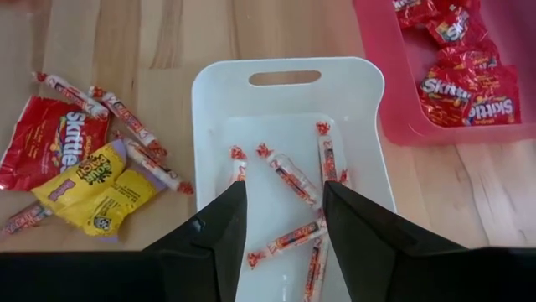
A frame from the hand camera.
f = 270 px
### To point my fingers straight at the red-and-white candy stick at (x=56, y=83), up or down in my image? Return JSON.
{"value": "up"}

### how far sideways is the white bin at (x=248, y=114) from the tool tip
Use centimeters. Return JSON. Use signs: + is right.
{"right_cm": -2.8}

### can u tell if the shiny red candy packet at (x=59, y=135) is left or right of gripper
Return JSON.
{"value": "left"}

